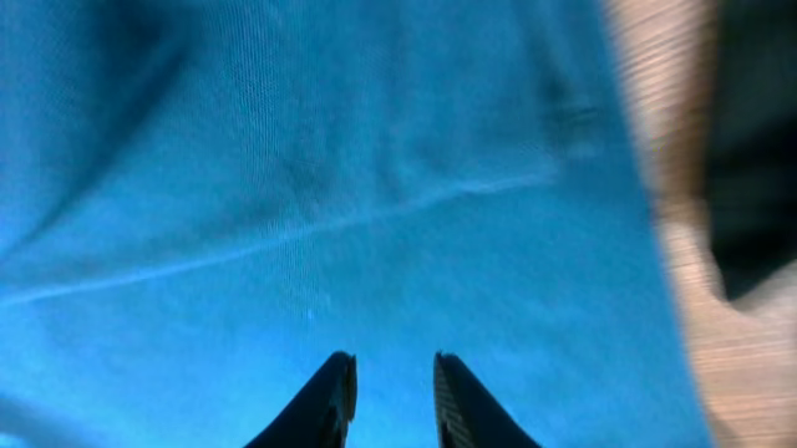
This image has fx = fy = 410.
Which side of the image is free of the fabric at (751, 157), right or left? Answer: left
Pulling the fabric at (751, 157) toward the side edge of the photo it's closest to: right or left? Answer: right
